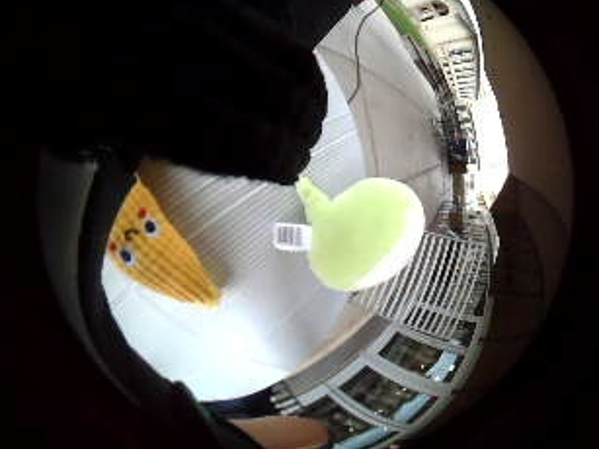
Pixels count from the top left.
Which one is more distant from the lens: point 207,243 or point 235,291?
Point 235,291
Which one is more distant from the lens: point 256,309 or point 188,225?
Point 256,309
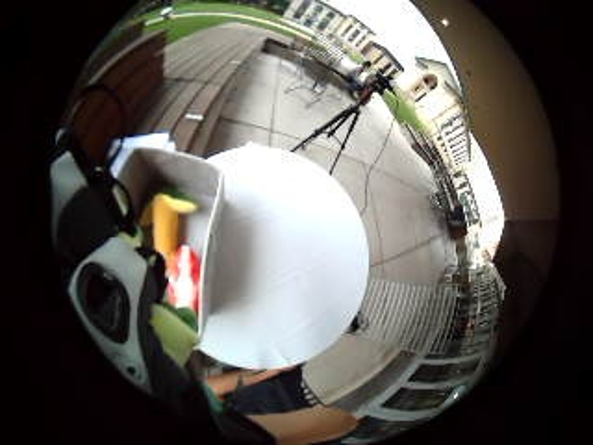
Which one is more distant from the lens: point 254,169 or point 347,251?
Point 347,251
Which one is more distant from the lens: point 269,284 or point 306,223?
Point 306,223
